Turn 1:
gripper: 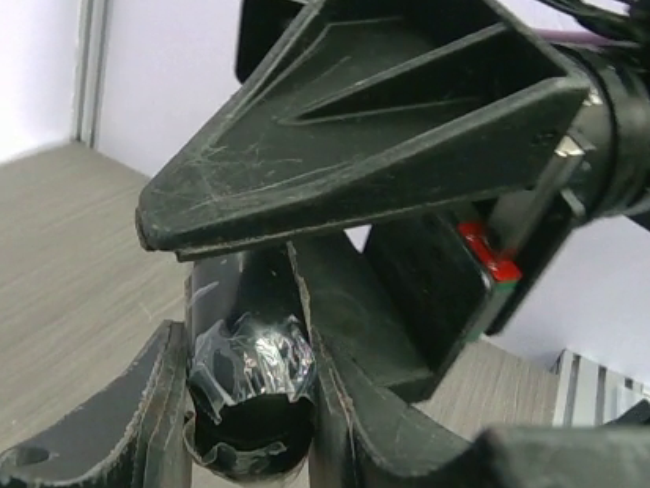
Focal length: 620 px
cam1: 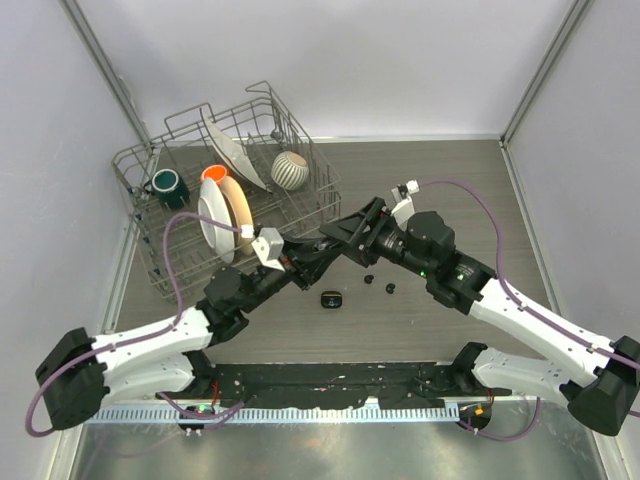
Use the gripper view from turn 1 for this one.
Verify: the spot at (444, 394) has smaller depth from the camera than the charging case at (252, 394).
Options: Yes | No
No
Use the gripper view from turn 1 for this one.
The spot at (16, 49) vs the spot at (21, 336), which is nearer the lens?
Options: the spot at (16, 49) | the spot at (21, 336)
the spot at (21, 336)
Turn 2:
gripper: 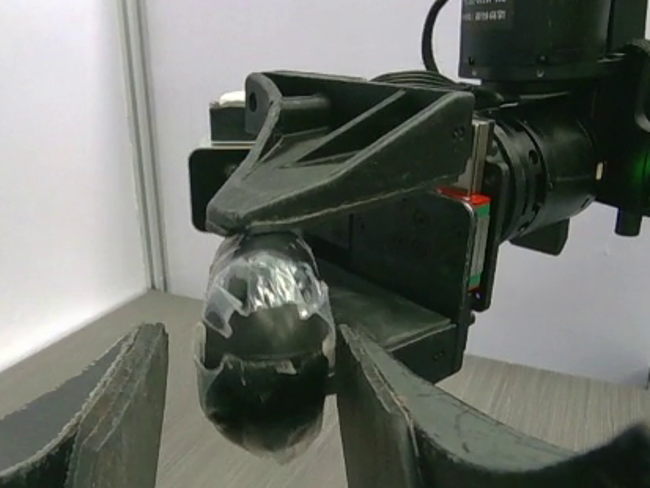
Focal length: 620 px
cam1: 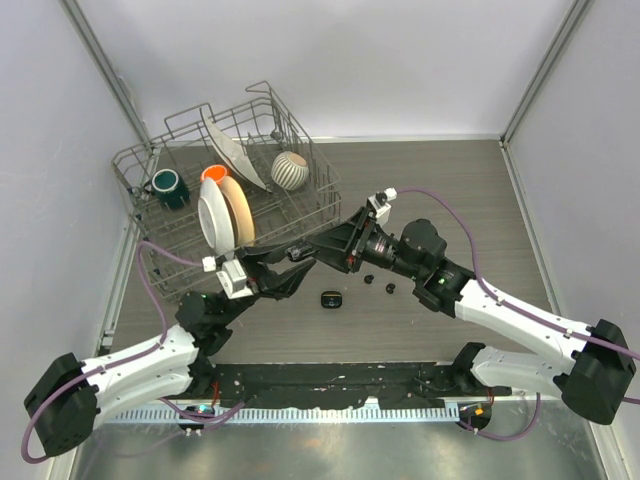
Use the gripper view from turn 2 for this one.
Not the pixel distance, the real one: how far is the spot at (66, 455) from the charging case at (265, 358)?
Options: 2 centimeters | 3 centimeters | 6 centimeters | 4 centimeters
4 centimeters
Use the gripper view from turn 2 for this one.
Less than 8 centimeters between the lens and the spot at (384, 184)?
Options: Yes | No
No
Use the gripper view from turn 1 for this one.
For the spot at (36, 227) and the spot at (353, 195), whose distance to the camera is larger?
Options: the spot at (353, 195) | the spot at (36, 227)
the spot at (36, 227)
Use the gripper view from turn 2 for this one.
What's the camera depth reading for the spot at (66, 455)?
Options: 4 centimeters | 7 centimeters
7 centimeters
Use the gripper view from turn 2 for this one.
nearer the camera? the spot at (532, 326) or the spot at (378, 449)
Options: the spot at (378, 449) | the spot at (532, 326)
the spot at (378, 449)
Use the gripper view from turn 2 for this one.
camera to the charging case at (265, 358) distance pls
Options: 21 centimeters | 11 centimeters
11 centimeters
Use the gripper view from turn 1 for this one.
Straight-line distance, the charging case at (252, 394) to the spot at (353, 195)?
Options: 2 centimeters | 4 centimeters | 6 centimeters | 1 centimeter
4 centimeters
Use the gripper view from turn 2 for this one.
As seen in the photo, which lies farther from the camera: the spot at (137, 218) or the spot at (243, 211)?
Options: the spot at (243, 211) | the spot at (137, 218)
the spot at (137, 218)
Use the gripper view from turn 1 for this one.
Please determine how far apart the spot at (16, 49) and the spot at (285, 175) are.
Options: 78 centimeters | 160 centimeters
78 centimeters
